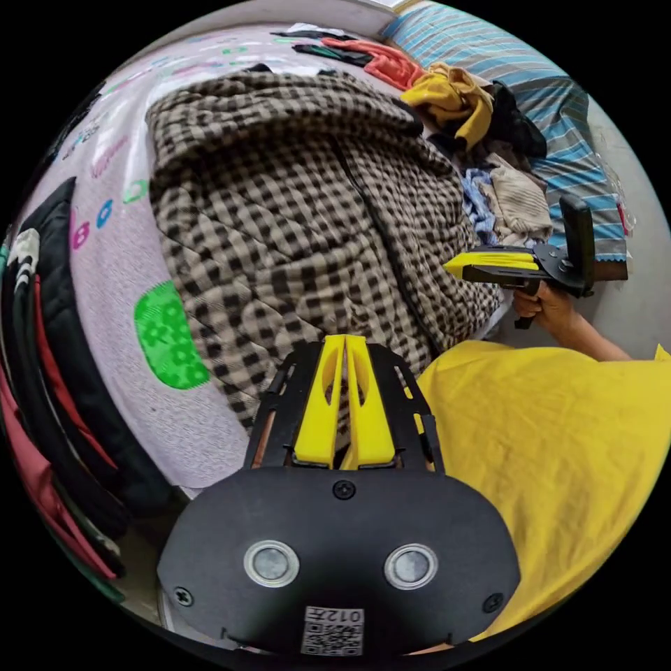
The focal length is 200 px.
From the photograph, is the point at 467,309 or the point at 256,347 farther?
the point at 467,309

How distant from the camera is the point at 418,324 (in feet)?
0.803

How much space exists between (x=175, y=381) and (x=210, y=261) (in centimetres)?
11.9

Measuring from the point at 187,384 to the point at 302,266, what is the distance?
0.159 meters

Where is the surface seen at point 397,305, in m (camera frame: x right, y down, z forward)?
(0.071, -0.044, 0.230)

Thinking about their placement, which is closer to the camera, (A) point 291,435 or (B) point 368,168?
(A) point 291,435

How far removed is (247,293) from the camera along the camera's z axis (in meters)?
0.154

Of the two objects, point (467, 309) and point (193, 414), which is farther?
point (467, 309)

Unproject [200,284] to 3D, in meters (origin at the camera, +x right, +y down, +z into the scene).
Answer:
(-0.116, -0.047, 0.137)

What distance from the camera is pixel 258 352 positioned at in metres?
0.159

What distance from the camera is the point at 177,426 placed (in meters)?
0.145

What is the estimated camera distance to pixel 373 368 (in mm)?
97

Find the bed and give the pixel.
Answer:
[119,293]

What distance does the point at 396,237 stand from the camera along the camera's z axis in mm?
208

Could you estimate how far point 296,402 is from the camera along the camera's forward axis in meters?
0.079

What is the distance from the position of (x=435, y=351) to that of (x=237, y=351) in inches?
9.83

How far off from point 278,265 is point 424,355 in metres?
0.213

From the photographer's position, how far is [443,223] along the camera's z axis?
26.2 centimetres
